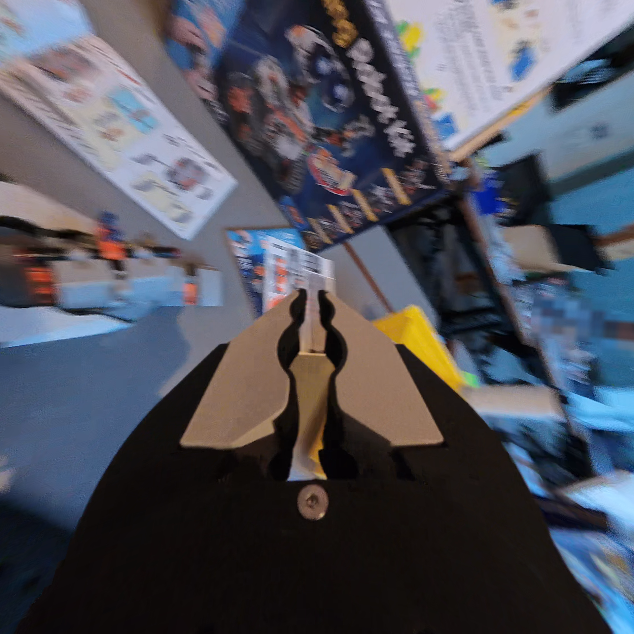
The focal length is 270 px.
Q: Camera-to-surface at column 603, row 176 range?
A: 3159 mm
Q: Say the depth of the surface at column 163, row 253.
A: 181 mm
Q: Let me know whether the surface at column 502, row 364 is farther from the camera than 5000 mm.
A: no
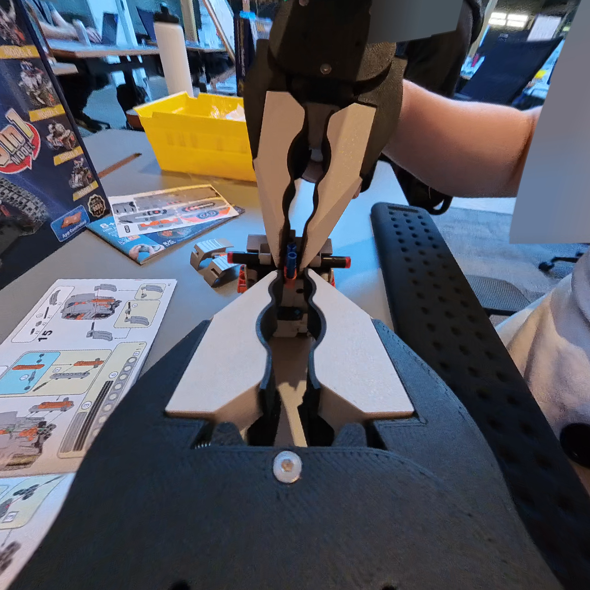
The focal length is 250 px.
Q: Camera-to-surface at column 501, row 432 range?
A: 179 mm
Q: Say the depth of the surface at column 492, row 361.
A: 221 mm
Q: Let me know whether the surface at column 452, row 81 is farther from the camera than 1900 mm.
A: no
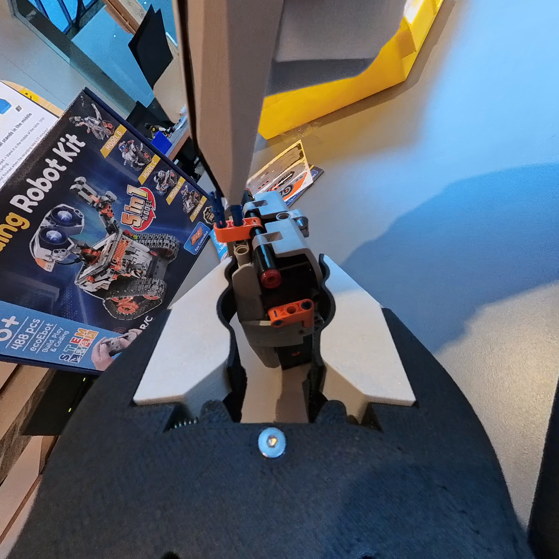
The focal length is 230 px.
Q: Camera-to-surface at column 318, row 87 range?
A: 321 mm
Q: Say the depth of the surface at column 229, row 222.
A: 115 mm
Q: Let me know whether the surface at column 75, row 80 is farther from the camera than 2100 mm.
A: yes
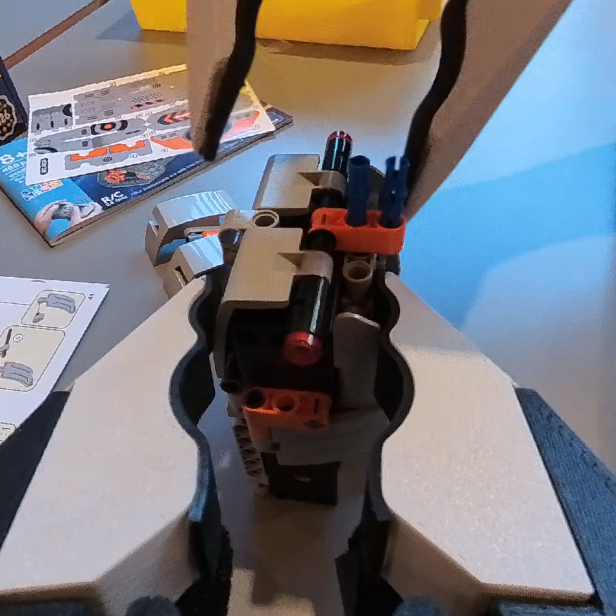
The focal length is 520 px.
Q: Camera-to-surface at column 121, row 124 range?
A: 387 mm
Q: Say the depth of the surface at column 221, row 74.
A: 120 mm
Q: Let me know whether the surface at column 292, row 306 is farther from the camera than 300 mm.
A: no
